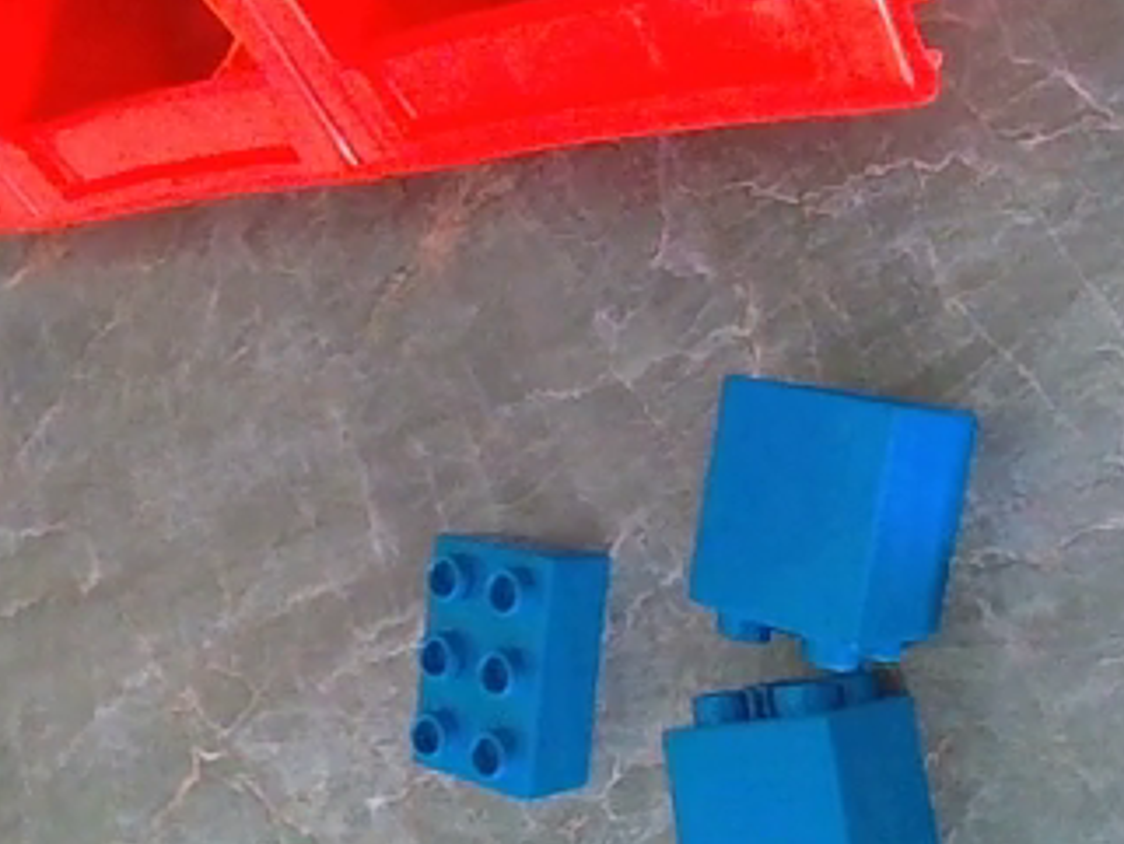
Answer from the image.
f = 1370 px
**Question:** If the items were numbered upward starting from the bottom of the picture, which of the blue brick @ (796, 775) or the blue lego @ (835, 488) gets the larger number?
**Answer:** the blue lego

**Question:** Ranking the objects by how close they appear to the image's bottom edge, closest first, does the blue brick @ (796, 775) rank above the blue lego @ (835, 488)?
**Answer:** yes

